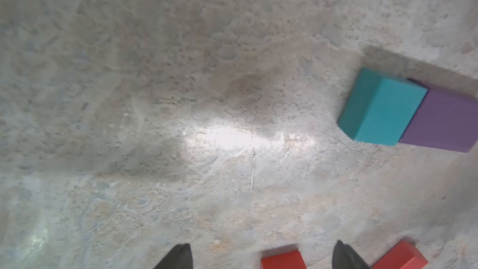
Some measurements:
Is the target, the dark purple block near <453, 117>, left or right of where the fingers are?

Right.

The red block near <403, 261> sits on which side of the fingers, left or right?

Right.

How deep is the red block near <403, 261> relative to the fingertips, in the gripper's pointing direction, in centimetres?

6.0cm.

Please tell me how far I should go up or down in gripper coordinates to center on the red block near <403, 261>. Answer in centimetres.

Down: 9.6cm.

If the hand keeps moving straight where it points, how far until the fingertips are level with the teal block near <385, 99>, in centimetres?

3.2cm.

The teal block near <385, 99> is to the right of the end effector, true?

Yep.

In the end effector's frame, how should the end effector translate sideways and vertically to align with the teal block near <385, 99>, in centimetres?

Right: 5.4cm, up: 5.1cm.

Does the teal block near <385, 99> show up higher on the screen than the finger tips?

Yep.

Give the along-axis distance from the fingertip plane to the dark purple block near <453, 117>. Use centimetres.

4.5cm.

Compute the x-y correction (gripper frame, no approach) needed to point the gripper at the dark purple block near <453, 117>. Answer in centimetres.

Right: 9.9cm, up: 3.6cm.

